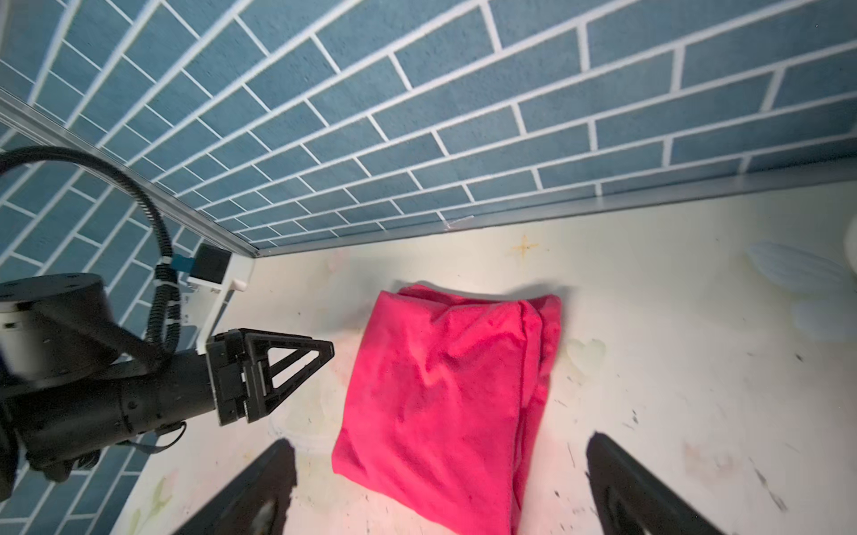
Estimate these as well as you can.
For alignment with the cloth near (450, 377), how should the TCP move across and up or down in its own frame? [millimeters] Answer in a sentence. To center the cloth near (450, 377) on the tool axis, the gripper moves 18mm to the right and 131mm down.
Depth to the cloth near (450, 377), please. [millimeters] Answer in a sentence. The cloth appears at a camera distance of 300mm.
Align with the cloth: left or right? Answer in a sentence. With respect to the fingers, the cloth is located on the right.
